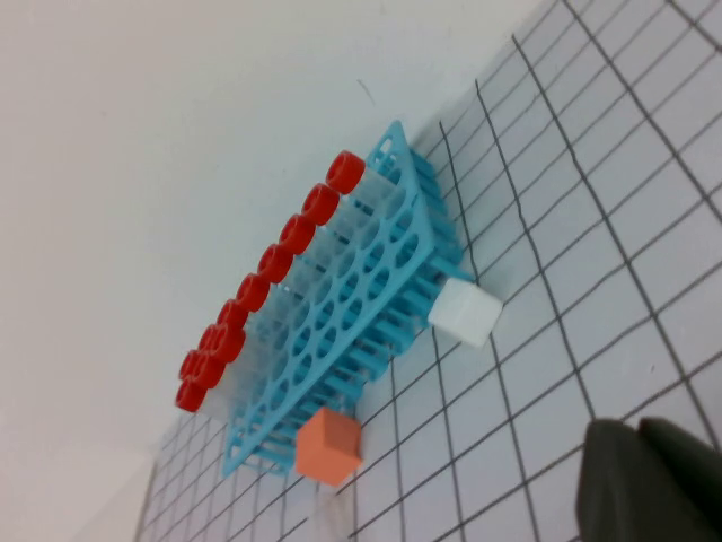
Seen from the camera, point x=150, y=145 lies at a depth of 66 centimeters.
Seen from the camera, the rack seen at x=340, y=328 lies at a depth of 50 centimeters.
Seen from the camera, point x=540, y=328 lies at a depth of 40 centimeters.
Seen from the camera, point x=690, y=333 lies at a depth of 32 centimeters.
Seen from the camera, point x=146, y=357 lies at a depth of 85 centimeters.
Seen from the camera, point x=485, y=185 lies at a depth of 52 centimeters.
